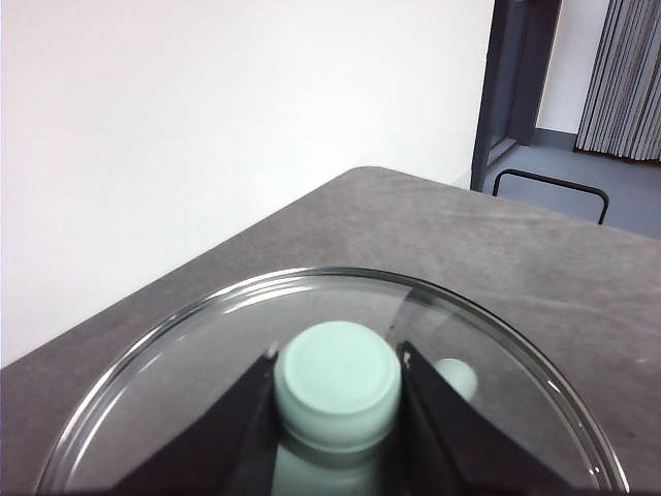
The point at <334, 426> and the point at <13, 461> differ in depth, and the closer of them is the point at <334, 426>.
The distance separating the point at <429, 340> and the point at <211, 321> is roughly 80 mm.
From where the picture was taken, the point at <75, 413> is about 143 mm away.
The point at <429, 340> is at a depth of 166 mm.
